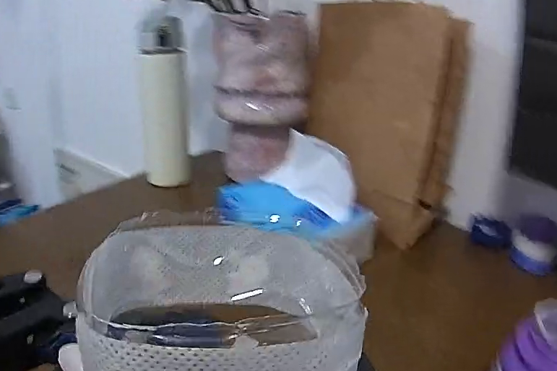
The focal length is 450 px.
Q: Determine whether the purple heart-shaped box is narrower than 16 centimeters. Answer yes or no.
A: I can't tell, because I don't see any purple heart-shaped box.
